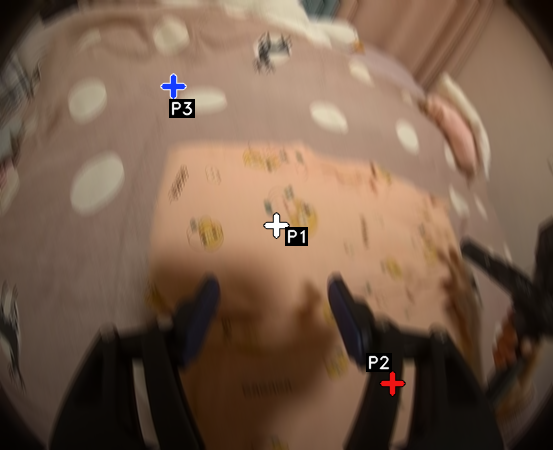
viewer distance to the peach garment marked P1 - 17 centimeters.
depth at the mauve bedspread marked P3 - 24 centimeters.
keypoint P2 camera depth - 4 centimeters.
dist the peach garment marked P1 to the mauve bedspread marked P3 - 27 centimeters.
